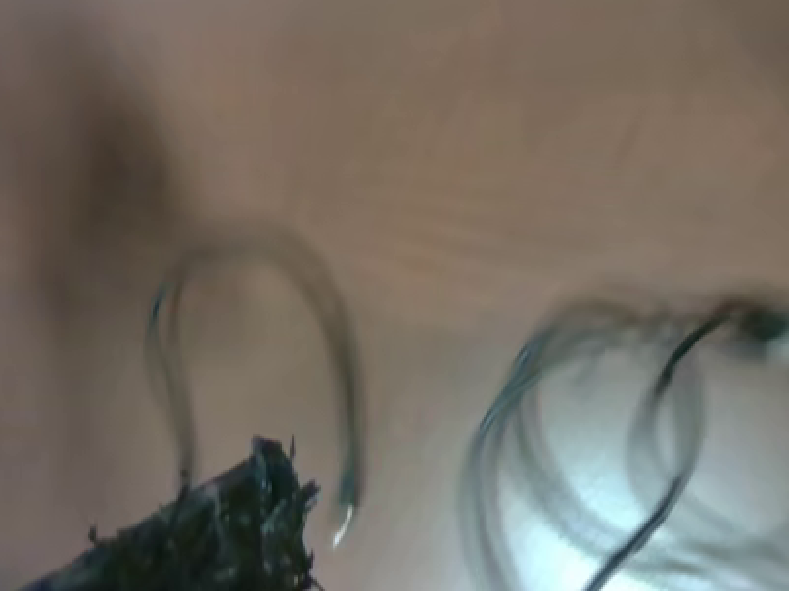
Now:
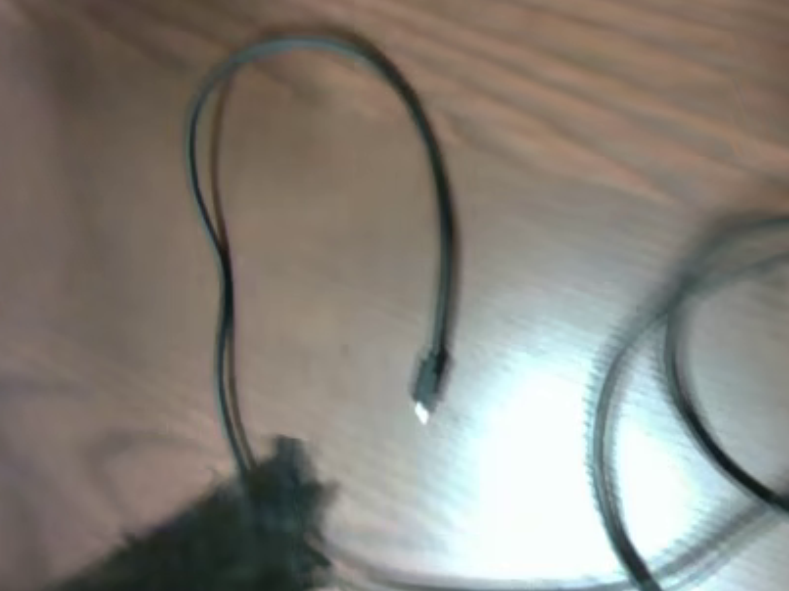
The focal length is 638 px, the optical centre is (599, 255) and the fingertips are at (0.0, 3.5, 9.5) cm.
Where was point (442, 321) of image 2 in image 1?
[353, 451]
